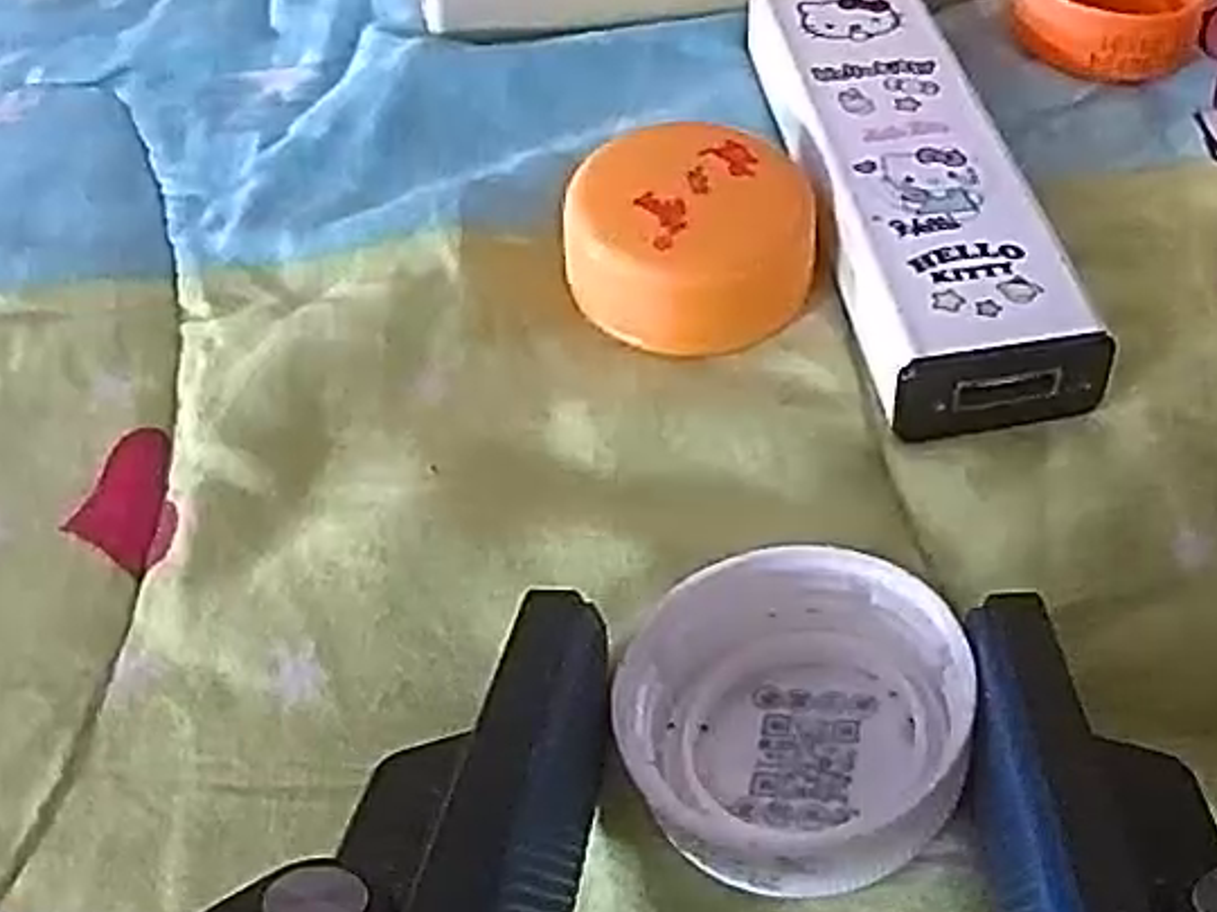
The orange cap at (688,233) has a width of 2.9 cm.
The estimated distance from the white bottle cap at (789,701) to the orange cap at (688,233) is 5.8 cm.
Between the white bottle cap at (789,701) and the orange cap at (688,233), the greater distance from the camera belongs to the orange cap.
